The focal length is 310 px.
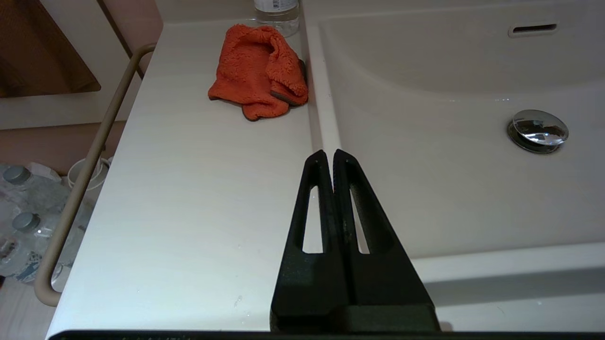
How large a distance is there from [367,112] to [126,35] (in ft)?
1.482

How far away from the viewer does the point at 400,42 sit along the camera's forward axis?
408mm

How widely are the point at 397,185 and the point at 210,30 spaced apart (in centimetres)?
38.2

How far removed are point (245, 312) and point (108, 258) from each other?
0.131m

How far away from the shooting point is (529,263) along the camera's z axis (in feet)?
0.620

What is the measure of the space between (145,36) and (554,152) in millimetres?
654

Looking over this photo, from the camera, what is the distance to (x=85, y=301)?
0.785ft

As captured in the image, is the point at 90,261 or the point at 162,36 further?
the point at 162,36

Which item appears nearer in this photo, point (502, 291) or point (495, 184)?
point (502, 291)

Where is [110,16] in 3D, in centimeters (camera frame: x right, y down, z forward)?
(-31.7, -26.2, 50.5)

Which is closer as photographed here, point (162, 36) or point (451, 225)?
point (451, 225)

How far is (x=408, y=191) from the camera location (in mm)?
336

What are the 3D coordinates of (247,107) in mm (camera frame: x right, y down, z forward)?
(-64, -78, 359)

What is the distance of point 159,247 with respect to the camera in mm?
265

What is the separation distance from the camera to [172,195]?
0.978 feet

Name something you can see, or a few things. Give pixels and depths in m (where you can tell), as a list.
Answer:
- sink basin (448, 188): 0.340 m
- chrome drain plug (538, 131): 0.391 m
- table (199, 188): 0.302 m
- clear bottle (276, 12)
- towel (259, 72): 0.353 m

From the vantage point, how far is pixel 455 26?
0.397 metres

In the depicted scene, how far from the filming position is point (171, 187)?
0.304m
